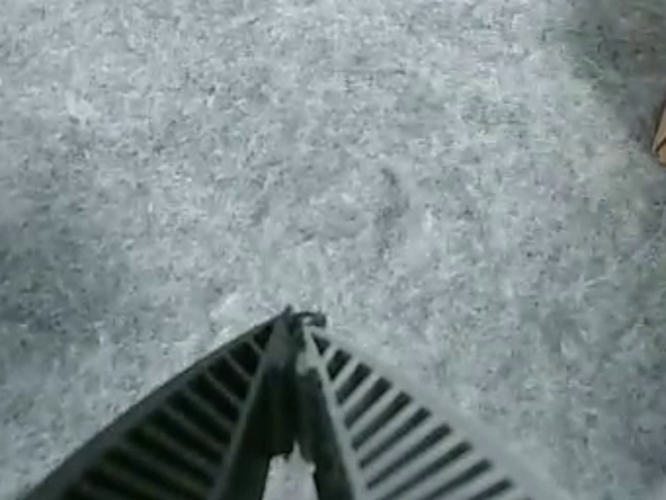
(1) Can you tell how far the surface at (x=67, y=51) is from the camera (m)? A rough figure will do. Return JSON.
Solution: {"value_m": 0.23}
(2) What is the depth value of the surface at (x=444, y=86) (m)? A rough figure will do. Return JSON.
Solution: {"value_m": 0.23}
(3) Is distance camera to the surface at (x=508, y=0) smaller than 0.5 m? Return JSON.
Solution: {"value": true}
(4) how far away is the surface at (x=436, y=354) from the camera in this shot
(Unit: m) A rough figure will do. Return JSON.
Solution: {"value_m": 0.21}
(5) the depth at the surface at (x=520, y=133) (m)? A rough figure will do. Return JSON.
Solution: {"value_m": 0.23}
(6) Could you check if the surface at (x=594, y=262) is closer to the camera than 0.4 m? Return JSON.
Solution: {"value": true}
